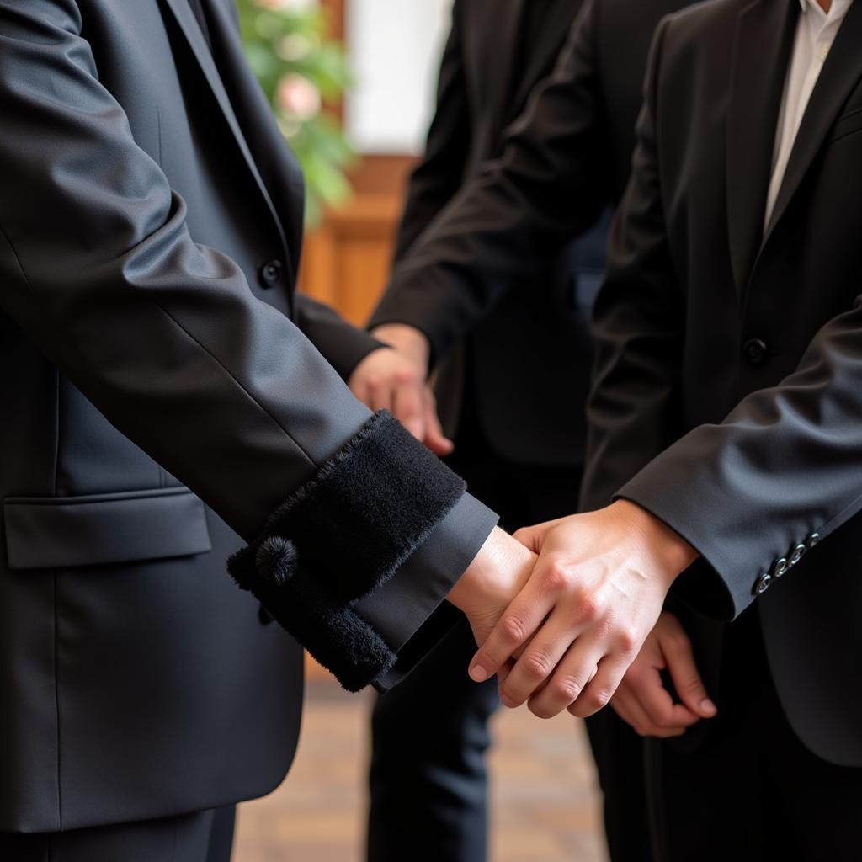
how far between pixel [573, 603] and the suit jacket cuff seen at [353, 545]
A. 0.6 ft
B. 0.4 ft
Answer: A
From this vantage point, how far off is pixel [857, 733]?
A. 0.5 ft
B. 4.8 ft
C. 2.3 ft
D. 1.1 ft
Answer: B
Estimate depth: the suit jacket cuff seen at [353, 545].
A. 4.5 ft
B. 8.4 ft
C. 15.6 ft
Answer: A
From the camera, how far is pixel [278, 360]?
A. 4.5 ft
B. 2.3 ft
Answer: A
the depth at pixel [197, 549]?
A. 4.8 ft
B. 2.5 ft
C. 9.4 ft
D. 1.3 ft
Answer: A
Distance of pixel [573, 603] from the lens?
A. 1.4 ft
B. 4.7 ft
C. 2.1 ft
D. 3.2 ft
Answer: B
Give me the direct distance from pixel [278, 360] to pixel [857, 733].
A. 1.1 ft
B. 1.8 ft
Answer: B
